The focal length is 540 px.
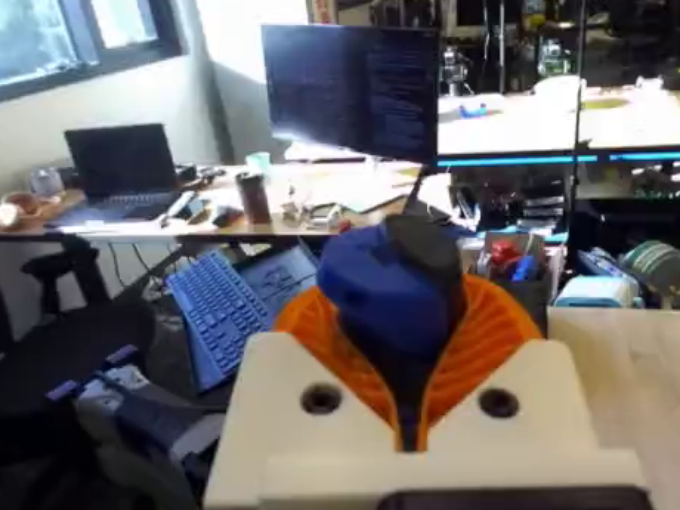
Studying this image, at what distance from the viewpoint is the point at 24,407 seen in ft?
5.246

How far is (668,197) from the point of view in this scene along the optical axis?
2.200 metres

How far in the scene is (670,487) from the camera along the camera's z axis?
58.3cm

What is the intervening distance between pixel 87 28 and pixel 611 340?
10.053 ft

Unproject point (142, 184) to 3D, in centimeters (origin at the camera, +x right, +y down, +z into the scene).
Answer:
(-74.1, -27.0, 213.3)

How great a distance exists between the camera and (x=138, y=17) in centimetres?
338.9

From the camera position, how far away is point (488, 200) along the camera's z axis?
314.0cm

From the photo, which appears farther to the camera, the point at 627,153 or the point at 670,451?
the point at 627,153

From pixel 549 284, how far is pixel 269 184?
1267 millimetres

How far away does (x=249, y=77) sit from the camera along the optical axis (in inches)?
145.29

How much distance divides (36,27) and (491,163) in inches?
89.61

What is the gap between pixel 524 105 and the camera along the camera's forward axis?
9.206 feet

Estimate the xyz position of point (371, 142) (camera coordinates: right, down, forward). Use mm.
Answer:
(100, -349, 1674)

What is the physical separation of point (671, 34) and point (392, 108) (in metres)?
5.755

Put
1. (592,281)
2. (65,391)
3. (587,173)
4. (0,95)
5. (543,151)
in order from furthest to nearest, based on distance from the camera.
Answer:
1. (587,173)
2. (0,95)
3. (543,151)
4. (592,281)
5. (65,391)

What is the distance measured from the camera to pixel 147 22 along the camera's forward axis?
11.326 ft

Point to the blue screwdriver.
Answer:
(393, 291)

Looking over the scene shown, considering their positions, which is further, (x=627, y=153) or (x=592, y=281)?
(x=627, y=153)
